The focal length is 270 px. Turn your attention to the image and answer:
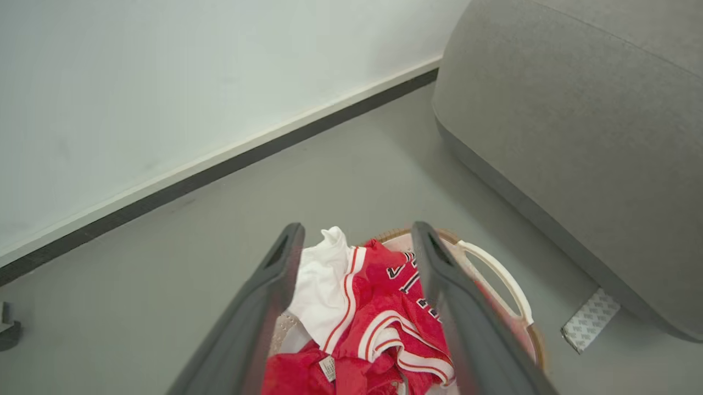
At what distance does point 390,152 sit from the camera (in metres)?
0.64

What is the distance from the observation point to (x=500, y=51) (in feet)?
1.19

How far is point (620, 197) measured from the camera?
306 mm

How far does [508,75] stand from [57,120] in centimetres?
66.8

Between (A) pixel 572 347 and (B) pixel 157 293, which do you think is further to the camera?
(B) pixel 157 293

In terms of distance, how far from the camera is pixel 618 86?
27.1 cm

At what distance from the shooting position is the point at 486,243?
0.51 meters

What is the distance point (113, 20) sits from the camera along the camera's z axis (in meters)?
0.34

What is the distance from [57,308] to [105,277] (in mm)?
96

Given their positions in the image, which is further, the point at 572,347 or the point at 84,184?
the point at 84,184

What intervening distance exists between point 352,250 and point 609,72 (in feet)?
1.13

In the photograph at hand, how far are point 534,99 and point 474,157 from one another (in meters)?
0.16

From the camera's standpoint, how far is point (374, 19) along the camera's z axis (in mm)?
550

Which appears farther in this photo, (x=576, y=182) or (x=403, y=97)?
(x=403, y=97)

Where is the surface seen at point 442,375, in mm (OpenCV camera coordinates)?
(106, 195, 310)

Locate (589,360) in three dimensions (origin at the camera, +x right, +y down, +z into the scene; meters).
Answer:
(0.371, 0.237, 0.401)

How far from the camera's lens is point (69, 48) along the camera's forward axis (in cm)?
33.8

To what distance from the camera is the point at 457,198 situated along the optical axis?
56.4 centimetres

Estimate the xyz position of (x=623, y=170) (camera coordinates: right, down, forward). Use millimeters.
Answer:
(307, -44, 292)

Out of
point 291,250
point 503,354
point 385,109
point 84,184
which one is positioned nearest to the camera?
point 503,354

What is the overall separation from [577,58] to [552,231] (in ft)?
0.86

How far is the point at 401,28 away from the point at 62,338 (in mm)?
912

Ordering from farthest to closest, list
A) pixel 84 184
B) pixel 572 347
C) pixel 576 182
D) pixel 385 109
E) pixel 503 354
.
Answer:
pixel 385 109 > pixel 84 184 > pixel 572 347 > pixel 576 182 > pixel 503 354
